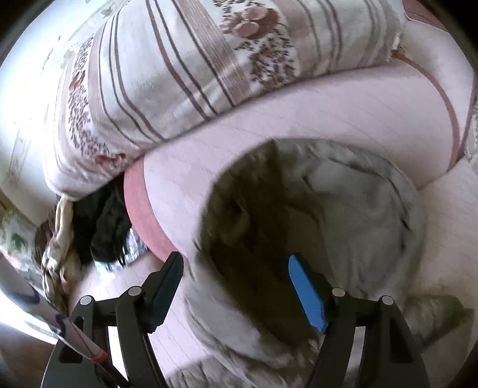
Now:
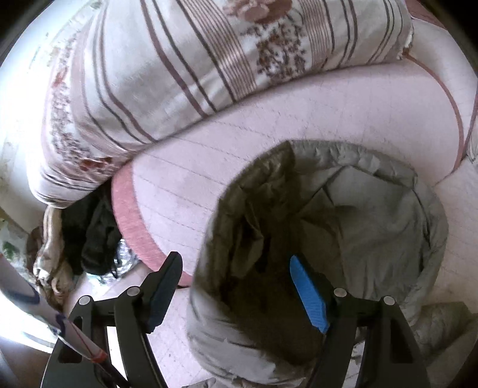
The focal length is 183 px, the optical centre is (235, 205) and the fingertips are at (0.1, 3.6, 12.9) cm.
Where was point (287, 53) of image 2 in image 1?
[276, 63]
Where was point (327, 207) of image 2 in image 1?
[309, 195]
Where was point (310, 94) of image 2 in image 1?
[300, 98]
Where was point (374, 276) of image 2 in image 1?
[358, 262]
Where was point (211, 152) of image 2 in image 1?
[212, 150]
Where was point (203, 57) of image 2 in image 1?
[204, 69]
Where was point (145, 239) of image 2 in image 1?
[152, 226]
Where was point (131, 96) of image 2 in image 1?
[144, 101]
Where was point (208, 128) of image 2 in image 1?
[210, 129]
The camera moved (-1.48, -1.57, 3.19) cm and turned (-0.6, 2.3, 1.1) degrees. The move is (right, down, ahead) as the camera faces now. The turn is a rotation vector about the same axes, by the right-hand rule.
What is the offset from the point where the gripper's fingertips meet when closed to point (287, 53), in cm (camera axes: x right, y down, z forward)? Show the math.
In image 1: (276, 63)
Lens distortion: too large to triangulate
Estimated depth ≈ 14.0 cm
Right of the camera ≈ 5.6 cm
Down from the camera ≈ -16.4 cm
From the fingertips = (right, down, depth) - fingertips = (5.6, -16.4, 14.0) - (0.1, 3.6, 12.9) = (5.5, -20.0, 1.1) cm
Between the fingers? no
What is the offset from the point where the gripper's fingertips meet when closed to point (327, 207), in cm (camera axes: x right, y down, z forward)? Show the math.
In image 1: (309, 195)
Lens distortion: too large to triangulate
Estimated depth ≈ 15.2 cm
Right of the camera ≈ 8.4 cm
Down from the camera ≈ 0.2 cm
From the fingertips = (right, down, depth) - fingertips = (8.4, 0.2, 15.2) - (0.1, 3.6, 12.9) = (8.3, -3.4, 2.3) cm
Between the fingers? no
